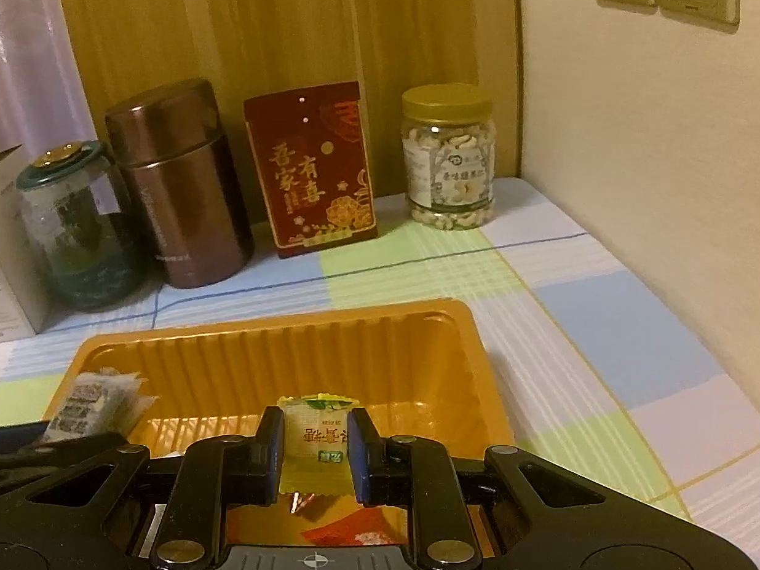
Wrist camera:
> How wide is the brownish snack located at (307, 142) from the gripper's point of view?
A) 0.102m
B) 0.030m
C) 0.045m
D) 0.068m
A)
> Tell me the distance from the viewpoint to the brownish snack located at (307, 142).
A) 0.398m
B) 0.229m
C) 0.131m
A)
